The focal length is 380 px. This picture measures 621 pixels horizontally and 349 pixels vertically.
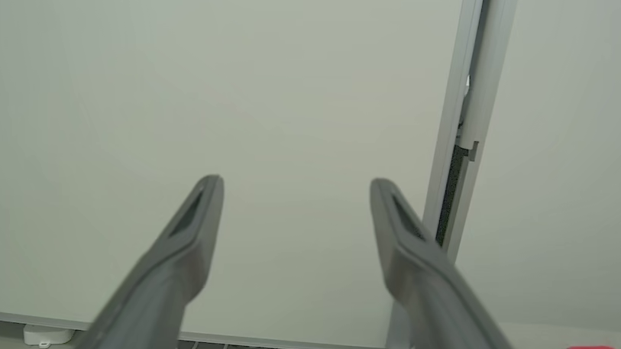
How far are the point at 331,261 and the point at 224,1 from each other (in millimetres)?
470

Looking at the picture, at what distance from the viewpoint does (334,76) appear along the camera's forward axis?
0.588 metres

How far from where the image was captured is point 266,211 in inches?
25.90

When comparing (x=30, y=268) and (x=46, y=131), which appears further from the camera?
(x=30, y=268)

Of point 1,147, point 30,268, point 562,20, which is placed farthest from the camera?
point 30,268

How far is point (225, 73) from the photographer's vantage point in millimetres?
585

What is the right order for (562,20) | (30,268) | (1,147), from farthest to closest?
(30,268), (1,147), (562,20)

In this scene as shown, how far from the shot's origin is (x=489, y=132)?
24.25 inches

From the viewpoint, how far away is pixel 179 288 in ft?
0.257

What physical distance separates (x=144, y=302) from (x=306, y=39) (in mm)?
552

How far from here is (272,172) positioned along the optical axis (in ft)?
2.084

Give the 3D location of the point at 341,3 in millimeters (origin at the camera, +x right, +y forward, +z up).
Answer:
(45, 554, 255)

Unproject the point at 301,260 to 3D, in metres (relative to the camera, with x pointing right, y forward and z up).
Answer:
(-0.018, 0.688, -0.156)

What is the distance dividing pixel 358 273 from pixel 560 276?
0.376m

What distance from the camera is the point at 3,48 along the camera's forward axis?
571 mm

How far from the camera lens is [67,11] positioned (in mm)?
554

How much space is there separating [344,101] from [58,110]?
1.549ft

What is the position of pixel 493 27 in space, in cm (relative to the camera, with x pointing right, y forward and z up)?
(27.6, 56.5, 22.3)

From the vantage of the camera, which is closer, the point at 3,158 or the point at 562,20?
the point at 562,20

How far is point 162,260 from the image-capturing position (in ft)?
0.253

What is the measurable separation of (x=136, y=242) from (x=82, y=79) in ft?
0.973

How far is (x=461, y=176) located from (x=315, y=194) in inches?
9.81

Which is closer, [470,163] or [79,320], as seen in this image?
[470,163]
